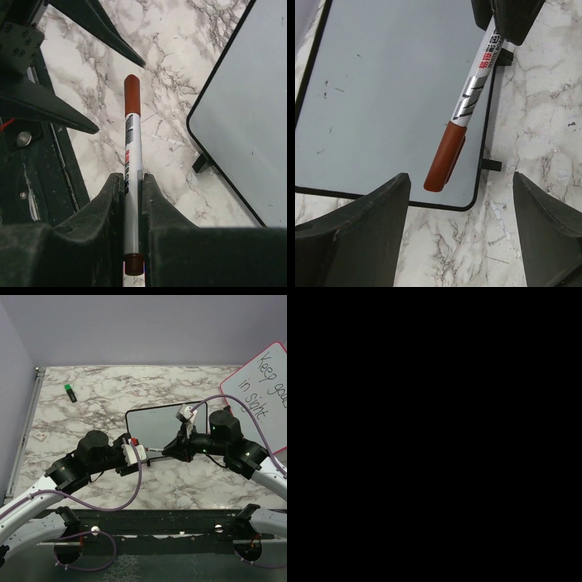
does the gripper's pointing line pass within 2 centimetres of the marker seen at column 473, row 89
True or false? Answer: false
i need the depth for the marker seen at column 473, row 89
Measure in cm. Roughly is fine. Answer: 13
